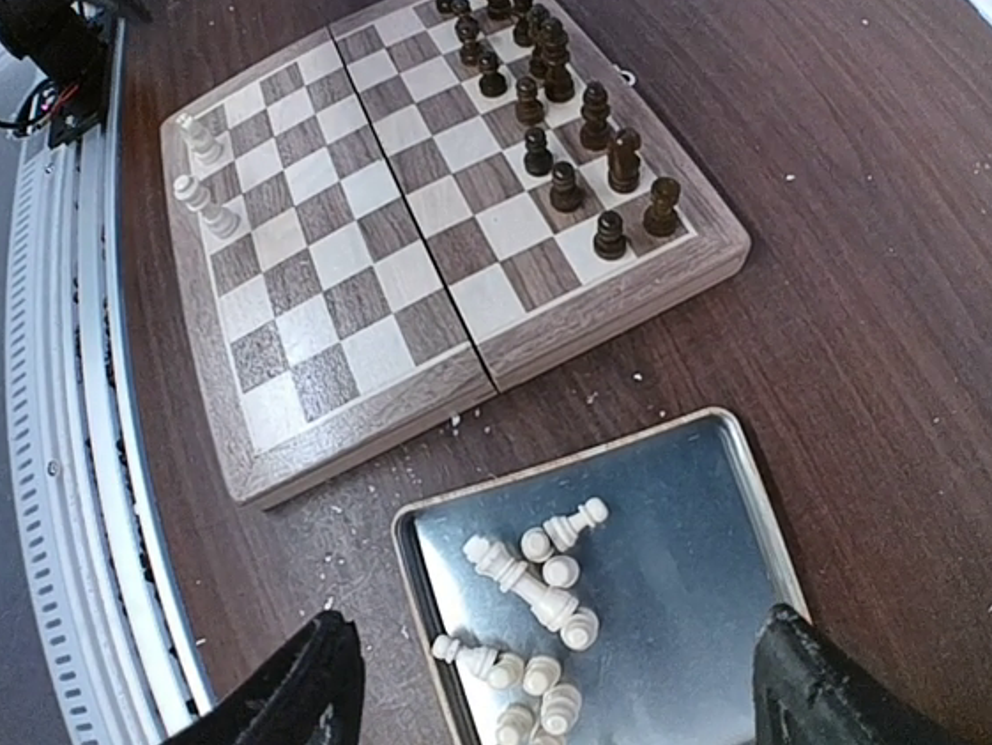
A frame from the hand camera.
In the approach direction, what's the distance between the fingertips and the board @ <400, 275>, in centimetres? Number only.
21.4
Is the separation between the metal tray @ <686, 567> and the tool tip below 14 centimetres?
no
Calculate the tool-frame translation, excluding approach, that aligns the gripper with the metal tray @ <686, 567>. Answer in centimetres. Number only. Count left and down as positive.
[-6.3, 11.6]
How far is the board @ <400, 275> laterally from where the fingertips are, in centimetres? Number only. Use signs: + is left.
7.4
